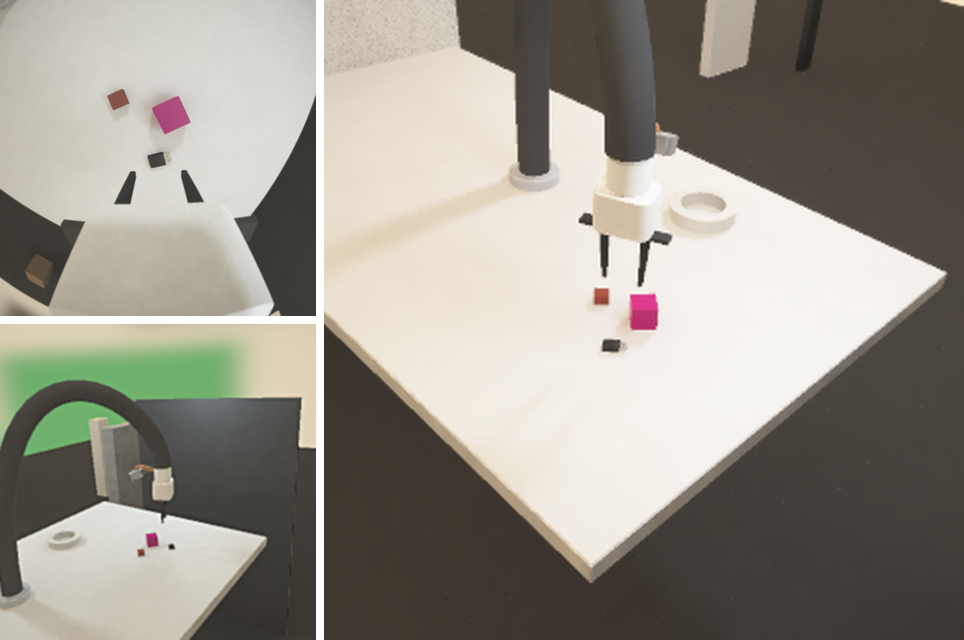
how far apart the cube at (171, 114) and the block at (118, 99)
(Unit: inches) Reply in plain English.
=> My estimate is 2.8 inches.
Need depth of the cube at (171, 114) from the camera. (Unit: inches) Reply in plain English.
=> Somewhere near 7.6 inches.
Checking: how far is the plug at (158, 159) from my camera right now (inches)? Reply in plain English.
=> Around 9.5 inches.
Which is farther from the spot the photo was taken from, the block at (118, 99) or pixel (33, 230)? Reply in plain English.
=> The farther one is pixel (33, 230).
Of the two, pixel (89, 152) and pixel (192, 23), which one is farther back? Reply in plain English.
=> Pixel (89, 152) is the more distant one.
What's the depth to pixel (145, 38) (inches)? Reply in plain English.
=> Maybe 7.5 inches.
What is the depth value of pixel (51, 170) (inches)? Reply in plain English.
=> Depth: 10.3 inches.
